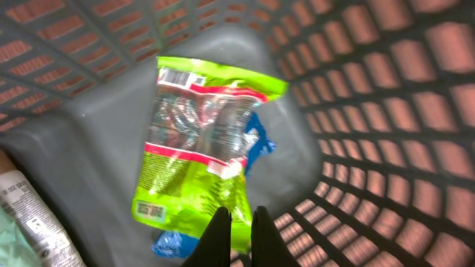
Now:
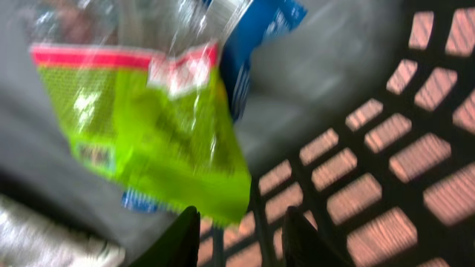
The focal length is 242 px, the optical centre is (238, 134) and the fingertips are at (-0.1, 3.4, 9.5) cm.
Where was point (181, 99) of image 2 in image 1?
[223, 181]
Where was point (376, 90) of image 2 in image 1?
[309, 194]
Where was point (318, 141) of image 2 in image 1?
[281, 218]
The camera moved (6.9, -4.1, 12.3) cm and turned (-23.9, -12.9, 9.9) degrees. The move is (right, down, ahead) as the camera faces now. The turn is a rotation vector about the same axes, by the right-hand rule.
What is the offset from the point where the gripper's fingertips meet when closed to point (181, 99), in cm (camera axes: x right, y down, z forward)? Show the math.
Same point in image 1: (223, 181)
Lens distortion: small
Corrected for the turn = (223, 181) rotated by (23.9, 12.9, -9.9) degrees = (278, 76)
Disparity in x = 278 − 181 = 97 px
Pixels from centre = 278 − 238 = 40 px
Depth = (focal length × move right − pixels from centre × move ahead) / disparity = (242 × 6.9 − 40 × 12.3) / 97 = (1669.8 − 492) / 97 = 1177.8 / 97 = 12.1 cm
Right of the camera = (x − centre x) × depth / focal length = (181 − 238) × 12.1 / 242 = -2.8 cm
Down from the camera = (y − centre y) × depth / focal length = (99 − 134) × 12.1 / 242 = -1.8 cm
From the fingertips = (right, down, depth) − fingertips = (-2.8, -1.8, 12.1) − (-0.1, 3.4, 9.5) = (-2.7, -5.2, 2.6) cm
If I closed now, would that point be between the fingertips? no
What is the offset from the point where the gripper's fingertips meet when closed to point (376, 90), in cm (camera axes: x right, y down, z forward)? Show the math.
Same point in image 1: (309, 194)
Lens distortion: small
Corrected for the turn = (309, 194) rotated by (23.9, 12.9, -9.9) degrees = (375, 73)
Disparity in y = 73 − 90 = -17 px
Pixels from centre = 73 − 134 = -61 px
Depth = (focal length × move down − pixels from centre × move ahead) / disparity = (242 × (-4.1) − (-61) × 12.3) / (-17) = (-992.2 − (-750.3)) / (-17) = -241.9 / (-17) = 14.2 cm
Right of the camera = (x − centre x) × depth / focal length = (376 − 238) × 14.2 / 242 = 8.1 cm
Down from the camera = (y − centre y) × depth / focal length = (90 − 134) × 14.2 / 242 = -2.6 cm
From the fingertips = (right, down, depth) − fingertips = (8.1, -2.6, 14.2) − (-0.1, 3.4, 9.5) = (8.2, -6.0, 4.7) cm
If I closed now, would that point be between the fingertips? no
